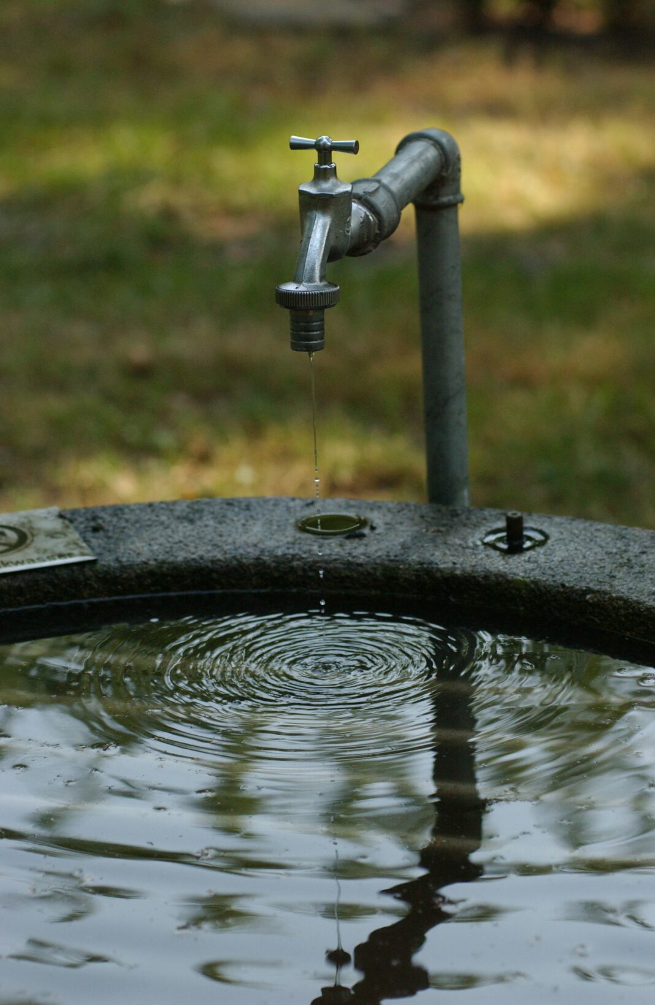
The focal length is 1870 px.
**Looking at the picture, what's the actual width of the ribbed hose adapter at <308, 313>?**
0.04 m

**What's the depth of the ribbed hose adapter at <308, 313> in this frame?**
1.32 m

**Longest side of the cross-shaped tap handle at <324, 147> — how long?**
0.05 m

